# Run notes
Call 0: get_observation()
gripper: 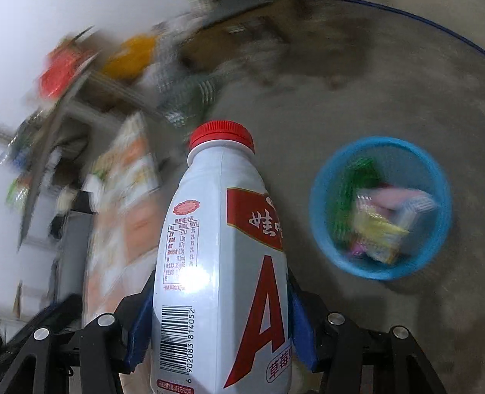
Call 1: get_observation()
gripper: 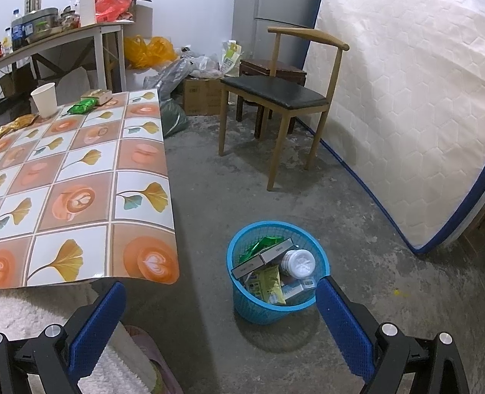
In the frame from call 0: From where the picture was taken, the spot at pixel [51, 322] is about 10.4 centimetres away.
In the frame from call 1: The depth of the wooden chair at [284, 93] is 89.7 centimetres.
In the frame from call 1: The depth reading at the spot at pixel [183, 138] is 132.9 centimetres.
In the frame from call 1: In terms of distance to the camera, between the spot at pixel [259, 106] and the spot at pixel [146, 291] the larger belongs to the spot at pixel [259, 106].
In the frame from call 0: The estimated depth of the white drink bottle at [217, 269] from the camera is 7.8 centimetres.
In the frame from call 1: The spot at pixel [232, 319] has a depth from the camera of 60.6 centimetres.
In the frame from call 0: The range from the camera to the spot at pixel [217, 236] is 8.5 centimetres.
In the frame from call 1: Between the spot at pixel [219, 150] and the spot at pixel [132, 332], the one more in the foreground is the spot at pixel [132, 332].
